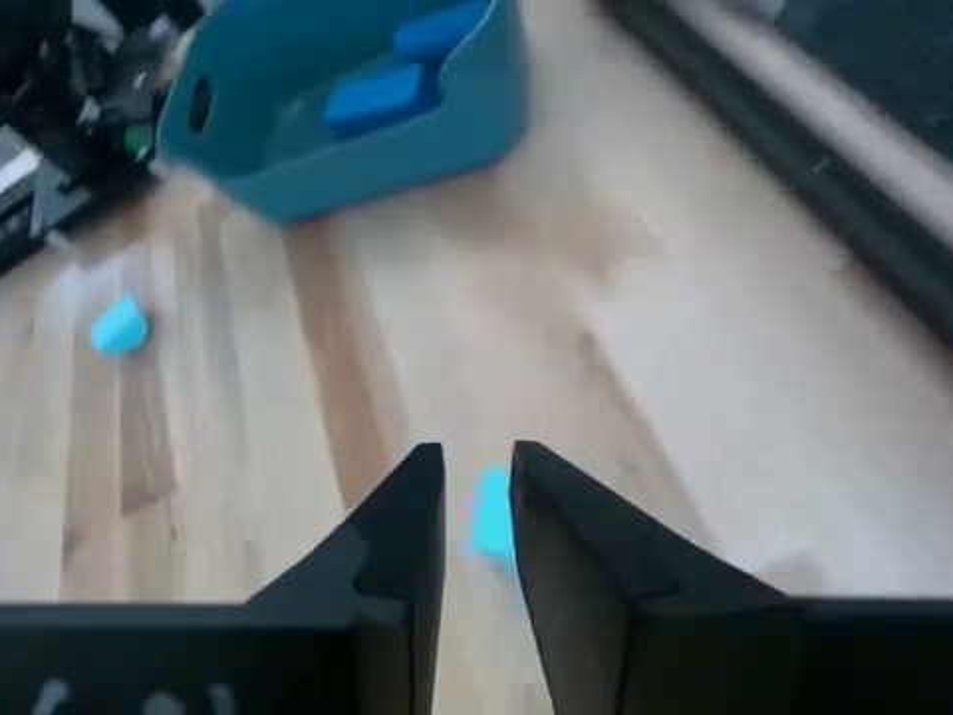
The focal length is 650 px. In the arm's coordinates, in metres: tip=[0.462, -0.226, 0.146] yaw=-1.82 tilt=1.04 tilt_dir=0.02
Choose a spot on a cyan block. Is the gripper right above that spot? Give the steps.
Cyan block: pixel (120, 328)
Where the gripper would land: (626, 647)
Error right in the picture ≈ -0.263 m
Error up in the picture ≈ 0.201 m
Picture right, in the arm's axes = (cos(yaw), sin(yaw)) = (cos(-1.82), sin(-1.82)) = (-0.247, -0.969)
Picture up, in the arm's axes = (-sin(yaw), cos(yaw)) = (0.969, -0.247)
Move = error right × picture right + error up × picture up = -0.263 × (-0.247, -0.969) + 0.201 × (0.969, -0.247) = (0.260, 0.205) m
Goal = tip + move = (0.462, -0.226) + (0.260, 0.205) = (0.722, -0.021) m
Distance to move = √(0.260² + 0.205²) = 0.331 m
Lined up (within 0.02 m)? 0.331 ≥ 0.02, so no
